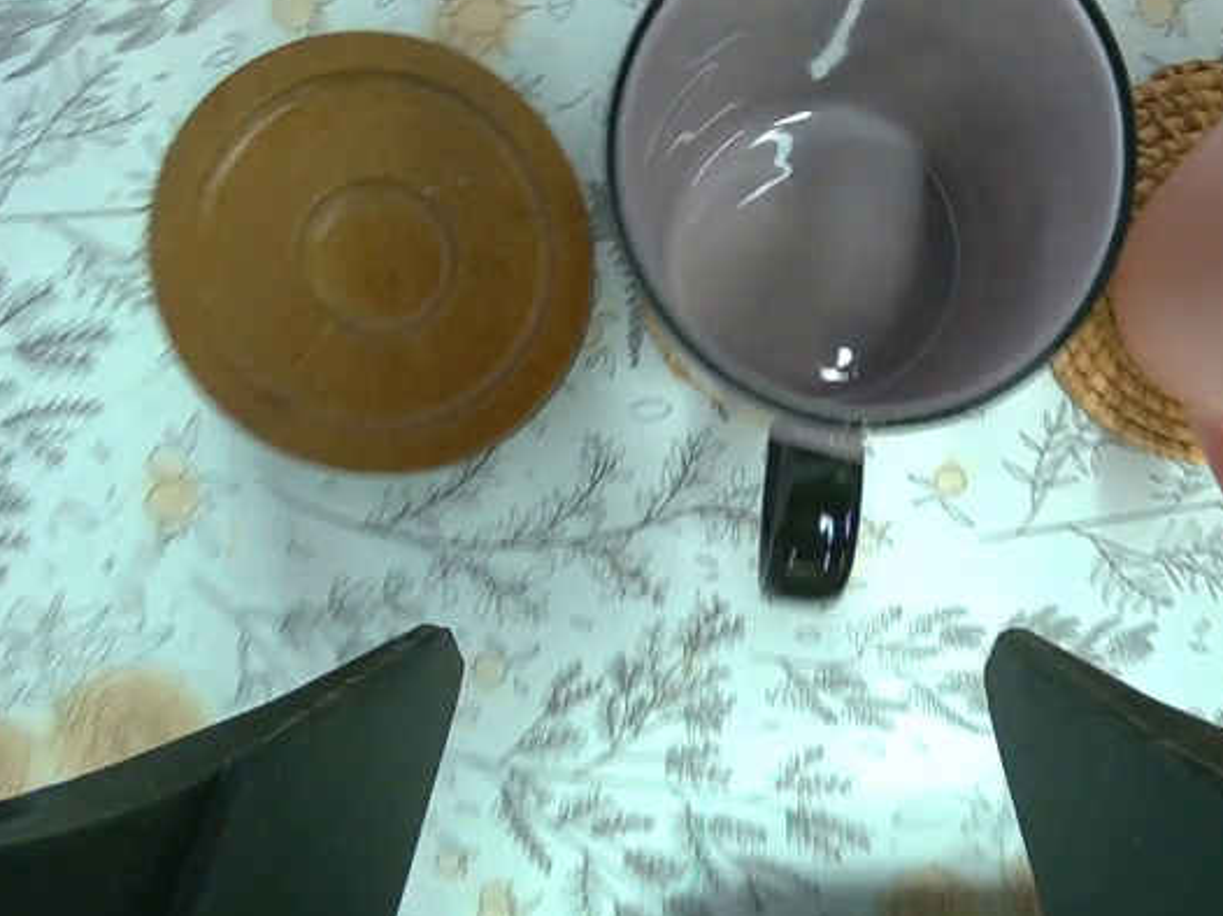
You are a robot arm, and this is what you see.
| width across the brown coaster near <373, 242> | 4.2 in |
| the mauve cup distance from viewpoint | 8.7 in |
